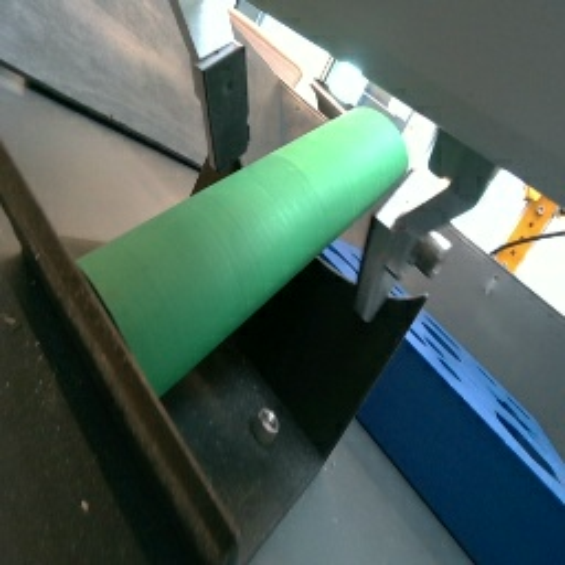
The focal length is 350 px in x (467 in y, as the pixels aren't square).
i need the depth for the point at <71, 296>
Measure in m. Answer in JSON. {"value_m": 0.076}
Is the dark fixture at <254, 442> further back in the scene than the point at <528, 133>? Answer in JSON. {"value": true}
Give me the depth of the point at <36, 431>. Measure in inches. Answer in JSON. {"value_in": 3.6}
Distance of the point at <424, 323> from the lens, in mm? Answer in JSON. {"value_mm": 321}
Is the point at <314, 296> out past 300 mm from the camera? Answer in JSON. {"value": false}
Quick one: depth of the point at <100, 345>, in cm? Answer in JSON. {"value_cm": 7.1}
